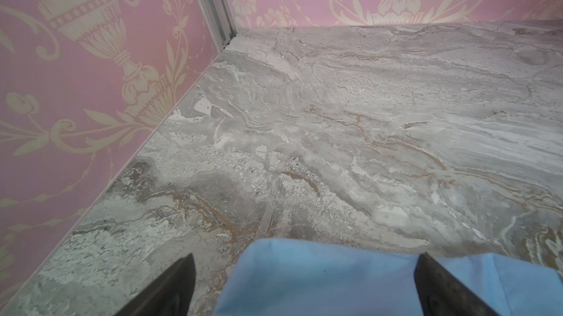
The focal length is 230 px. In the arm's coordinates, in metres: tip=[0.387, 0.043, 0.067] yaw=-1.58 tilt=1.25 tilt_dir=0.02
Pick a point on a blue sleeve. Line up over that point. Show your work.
Blue sleeve: pixel (332, 296)
Spot straight below the gripper: (311, 290)
Offset right in the image: about 0.011 m
Offset up in the image: about -0.002 m
Image right, in the arm's axes = (cos(yaw), sin(yaw)) = (cos(-1.58), sin(-1.58)) = (-0.009, -1.000)
Image up, in the arm's axes = (-sin(yaw), cos(yaw)) = (1.000, -0.009)
Move = offset right * image right + offset up * image up = 0.011 * (-0.009, -1.000) + (-0.002) * (1.000, -0.009) = (-0.002, -0.011) m
Target = tip + move = (0.387, 0.043) + (-0.002, -0.011) = (0.385, 0.032) m
Length of the move = sqrt((-0.002)^2 + (-0.011)^2) = 0.011 m
Lined up before the move (within 0.02 m)? 0.011 < 0.02, so yes
